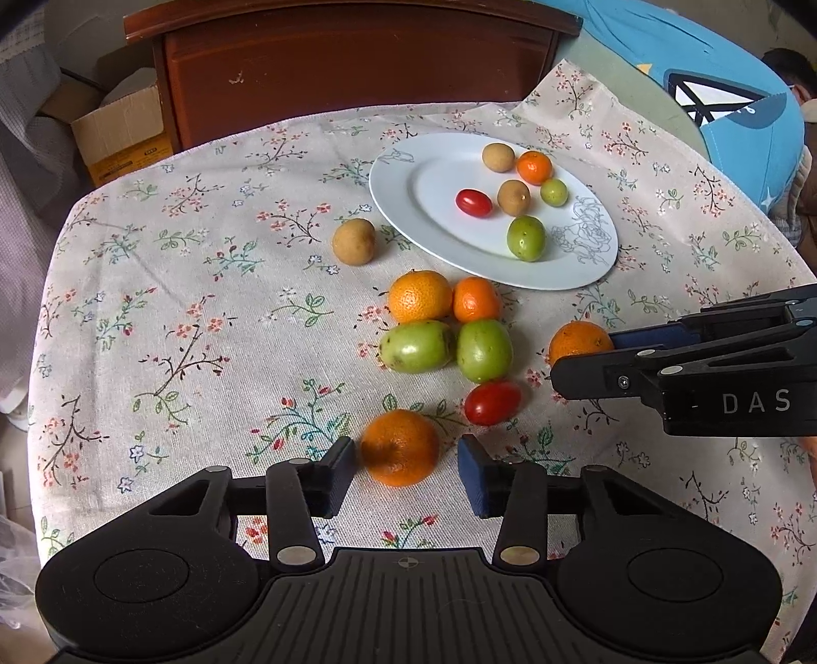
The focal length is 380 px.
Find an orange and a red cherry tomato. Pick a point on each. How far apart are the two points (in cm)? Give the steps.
Orange: pixel (398, 443), depth: about 15.0 cm
Red cherry tomato: pixel (491, 404), depth: about 17.4 cm
Difference in the image plane: about 4.4 cm
Depth difference = 17.4 - 15.0 = 2.4 cm
Straight-line distance = sqrt(difference in the image plane^2 + depth difference^2) = sqrt(4.4^2 + 2.4^2) = 5.0 cm
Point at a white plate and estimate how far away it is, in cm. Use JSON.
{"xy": [418, 176], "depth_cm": 28.7}
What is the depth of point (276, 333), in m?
0.20
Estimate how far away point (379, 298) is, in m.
0.22
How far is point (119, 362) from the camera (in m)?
0.17
